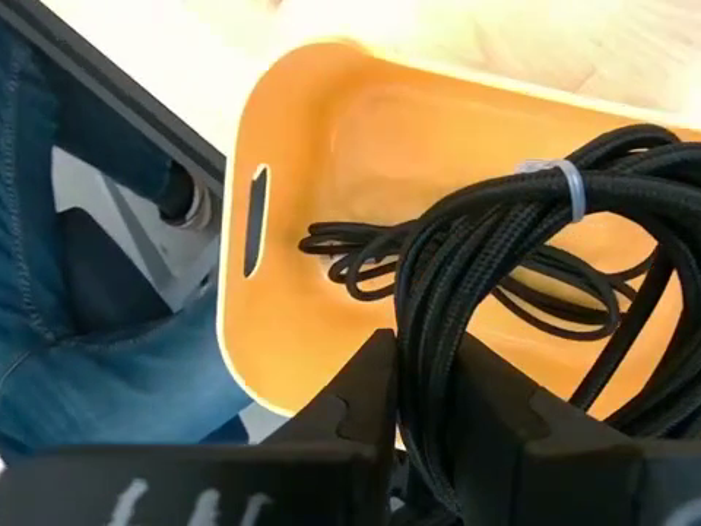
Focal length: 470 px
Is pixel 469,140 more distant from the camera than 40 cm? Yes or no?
no
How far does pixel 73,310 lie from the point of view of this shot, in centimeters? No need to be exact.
68
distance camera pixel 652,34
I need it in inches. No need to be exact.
7
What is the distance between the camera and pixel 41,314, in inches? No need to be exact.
25
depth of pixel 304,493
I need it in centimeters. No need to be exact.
4
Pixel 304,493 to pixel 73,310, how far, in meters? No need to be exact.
0.75
